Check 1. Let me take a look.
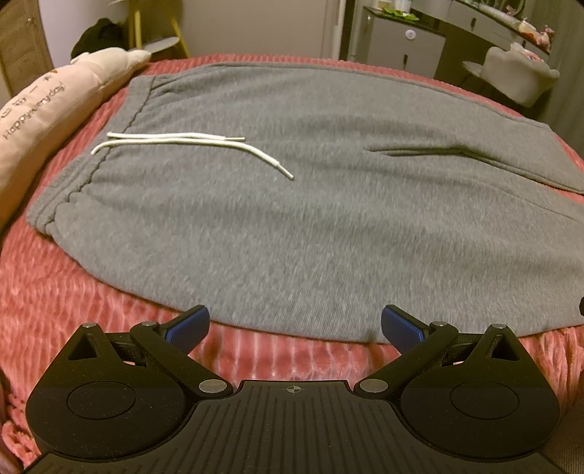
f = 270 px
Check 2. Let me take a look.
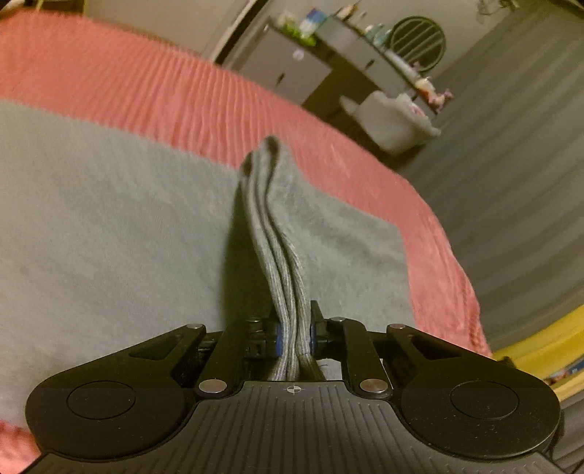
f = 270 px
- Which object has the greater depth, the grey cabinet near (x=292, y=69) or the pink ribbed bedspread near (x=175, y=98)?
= grey cabinet
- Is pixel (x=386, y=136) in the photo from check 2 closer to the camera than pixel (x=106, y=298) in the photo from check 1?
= No.
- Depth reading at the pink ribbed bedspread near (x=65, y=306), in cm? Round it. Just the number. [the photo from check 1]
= 20
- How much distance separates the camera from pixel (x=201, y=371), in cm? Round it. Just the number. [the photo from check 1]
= 7
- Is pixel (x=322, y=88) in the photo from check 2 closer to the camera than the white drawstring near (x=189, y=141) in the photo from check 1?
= No.
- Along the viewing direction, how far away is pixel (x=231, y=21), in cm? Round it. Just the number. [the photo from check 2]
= 129
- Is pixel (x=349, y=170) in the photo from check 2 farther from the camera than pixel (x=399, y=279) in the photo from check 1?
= Yes.
